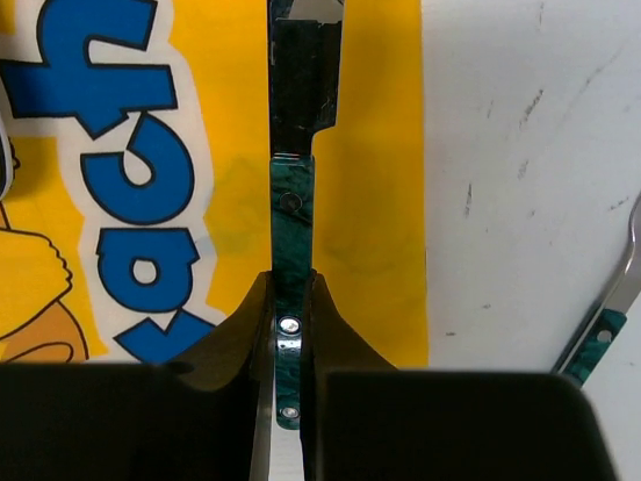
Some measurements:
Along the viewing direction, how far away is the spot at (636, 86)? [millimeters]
175 mm
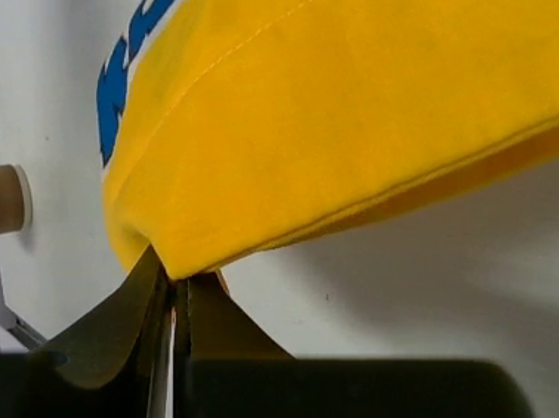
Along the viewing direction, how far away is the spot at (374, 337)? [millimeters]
229 mm
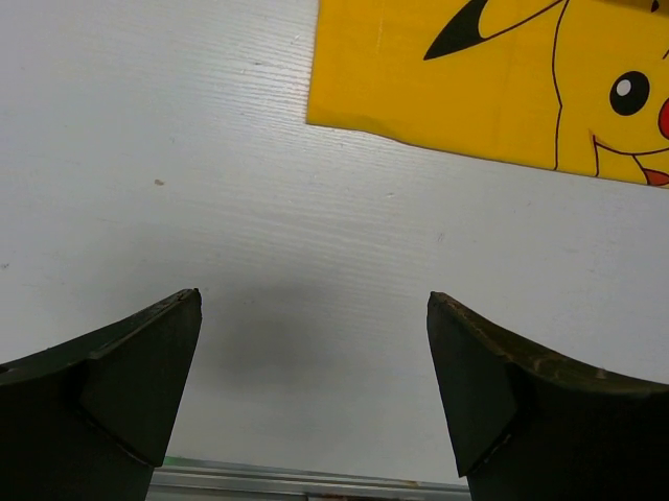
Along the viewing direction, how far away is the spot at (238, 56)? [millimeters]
264 mm
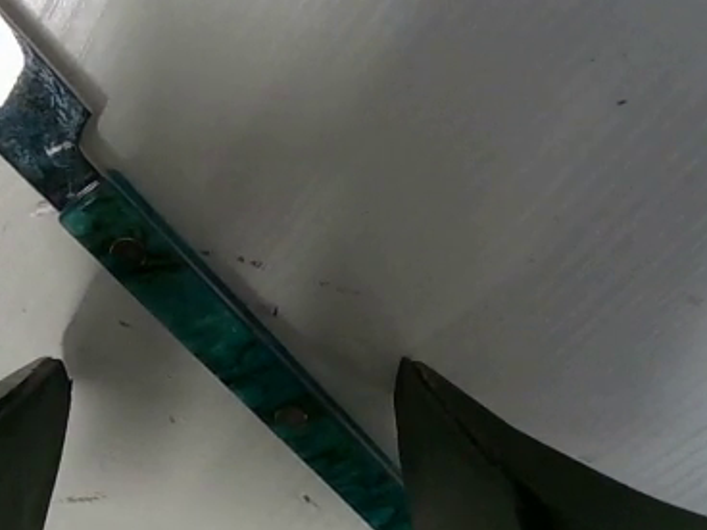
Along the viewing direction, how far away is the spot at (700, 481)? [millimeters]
169 mm
